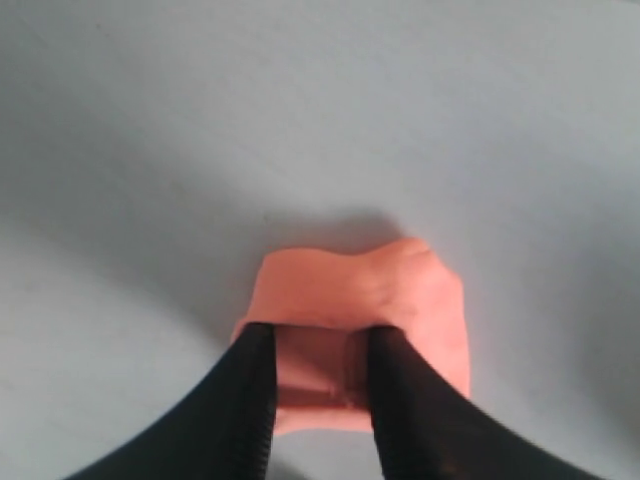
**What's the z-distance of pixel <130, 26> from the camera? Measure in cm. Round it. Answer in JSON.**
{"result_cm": 13}

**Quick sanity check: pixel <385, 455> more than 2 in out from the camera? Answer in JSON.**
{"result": true}

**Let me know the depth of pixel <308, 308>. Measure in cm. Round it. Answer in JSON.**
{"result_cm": 12}

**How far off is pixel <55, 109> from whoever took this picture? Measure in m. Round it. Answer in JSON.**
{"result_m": 0.13}

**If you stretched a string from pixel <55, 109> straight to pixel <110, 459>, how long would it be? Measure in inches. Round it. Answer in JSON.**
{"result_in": 4}

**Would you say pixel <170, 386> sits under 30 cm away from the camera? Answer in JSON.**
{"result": true}

